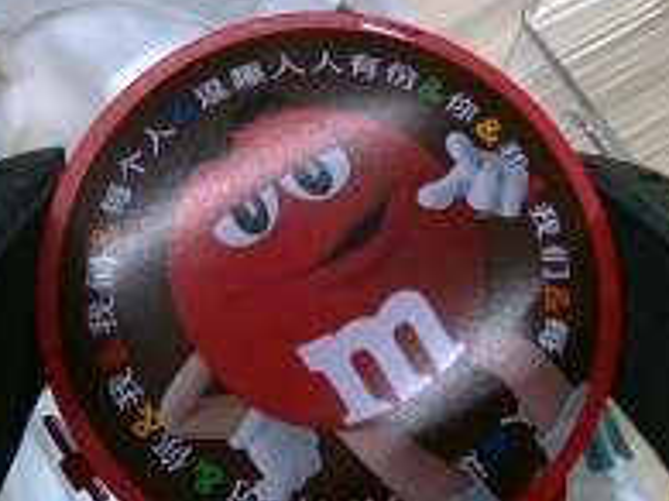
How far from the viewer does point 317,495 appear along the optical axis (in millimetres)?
70

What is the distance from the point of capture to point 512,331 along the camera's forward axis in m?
0.074

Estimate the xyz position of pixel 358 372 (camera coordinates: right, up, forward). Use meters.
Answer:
(0.002, -0.011, 0.071)

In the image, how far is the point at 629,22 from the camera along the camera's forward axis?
318 millimetres

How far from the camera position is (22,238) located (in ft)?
0.250

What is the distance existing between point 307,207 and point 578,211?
27 millimetres

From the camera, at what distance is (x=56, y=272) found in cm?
7.3

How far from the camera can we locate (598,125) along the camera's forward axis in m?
0.308

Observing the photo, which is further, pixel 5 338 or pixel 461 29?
pixel 461 29

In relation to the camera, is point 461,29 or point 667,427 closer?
point 667,427

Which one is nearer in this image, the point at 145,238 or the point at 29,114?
the point at 145,238

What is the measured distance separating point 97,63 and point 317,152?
216 mm

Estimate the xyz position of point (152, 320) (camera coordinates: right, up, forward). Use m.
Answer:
(-0.018, -0.007, 0.071)

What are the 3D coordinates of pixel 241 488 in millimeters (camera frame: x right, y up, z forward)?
(-9, -22, 69)

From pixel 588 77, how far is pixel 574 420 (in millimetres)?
267

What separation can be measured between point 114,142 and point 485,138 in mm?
37

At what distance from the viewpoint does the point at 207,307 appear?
0.232 ft

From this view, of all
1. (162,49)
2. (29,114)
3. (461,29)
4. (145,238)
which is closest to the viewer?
(145,238)

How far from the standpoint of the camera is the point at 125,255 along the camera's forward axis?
72mm

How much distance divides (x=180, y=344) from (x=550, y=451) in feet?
0.119

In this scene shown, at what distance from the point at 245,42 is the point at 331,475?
1.69 inches

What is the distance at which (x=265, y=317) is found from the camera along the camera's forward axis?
7.1cm

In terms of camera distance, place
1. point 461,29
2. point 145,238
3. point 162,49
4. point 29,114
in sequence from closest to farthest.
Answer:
point 145,238 < point 162,49 < point 29,114 < point 461,29
